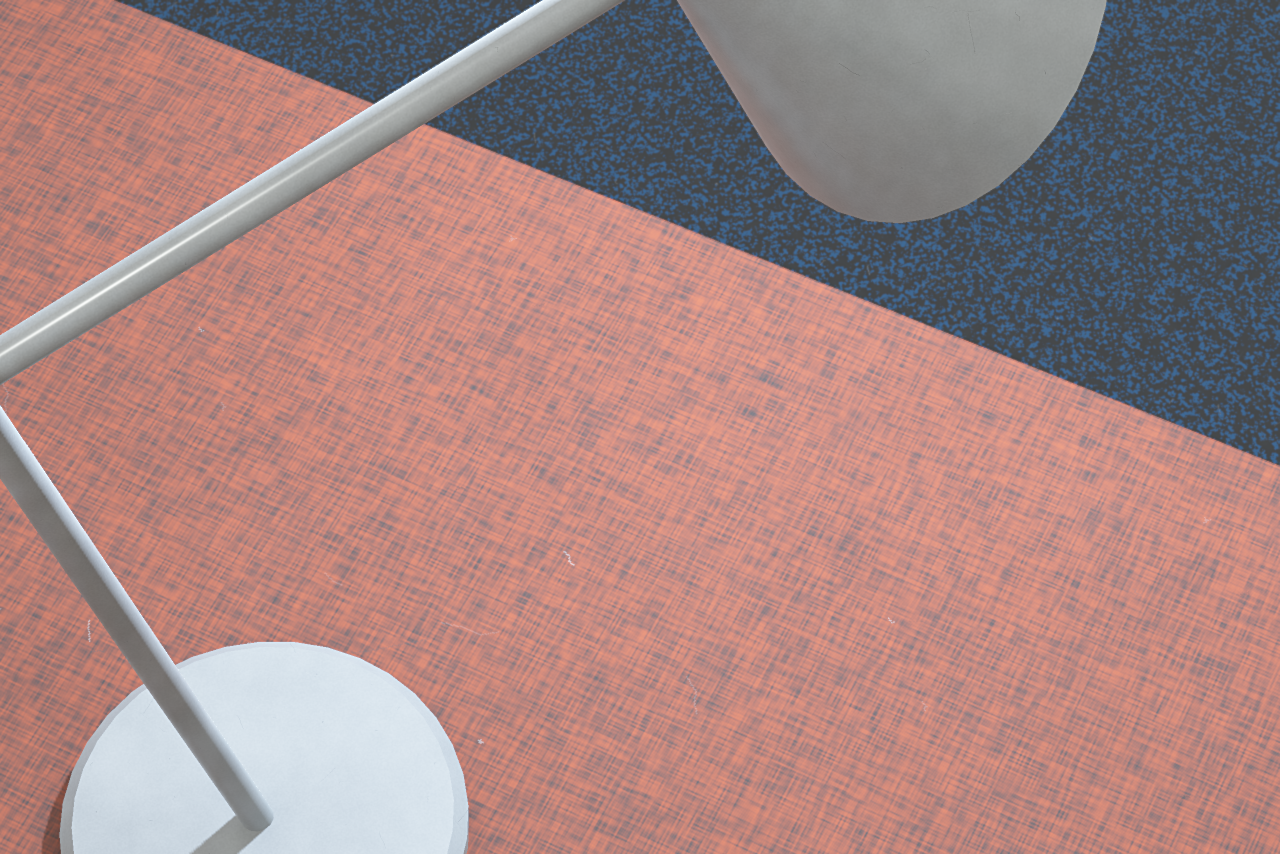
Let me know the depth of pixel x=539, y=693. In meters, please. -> It's 1.32 m away.
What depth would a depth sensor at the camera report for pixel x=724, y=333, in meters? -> About 1.40 m from the camera.
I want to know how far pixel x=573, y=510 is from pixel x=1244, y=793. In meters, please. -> Somewhere around 0.27 m.
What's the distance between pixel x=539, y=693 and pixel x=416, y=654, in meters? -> My estimate is 0.05 m.
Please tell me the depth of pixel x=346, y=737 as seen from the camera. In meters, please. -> Estimated at 1.29 m.
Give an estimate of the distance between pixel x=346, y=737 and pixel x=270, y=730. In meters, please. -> Estimated: 0.03 m.
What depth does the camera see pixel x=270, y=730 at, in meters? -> The camera is 1.29 m from pixel x=270, y=730.
